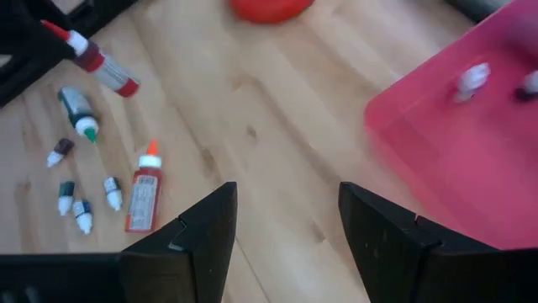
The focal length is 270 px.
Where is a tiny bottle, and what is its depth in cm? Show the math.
Location: (145, 190)
Endpoints: (139, 231), (151, 141)
Size in the image = √((151 − 139)² + (231 − 141)²) = 91 px
True size ≈ 11.6 cm
Distance = focal length × true size / size in the image = 270 × 11.6 / 91 = 34.4 cm
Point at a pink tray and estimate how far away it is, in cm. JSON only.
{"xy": [458, 148], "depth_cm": 27.3}
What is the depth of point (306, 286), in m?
0.277
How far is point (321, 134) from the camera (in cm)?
32.1
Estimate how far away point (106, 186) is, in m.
0.370
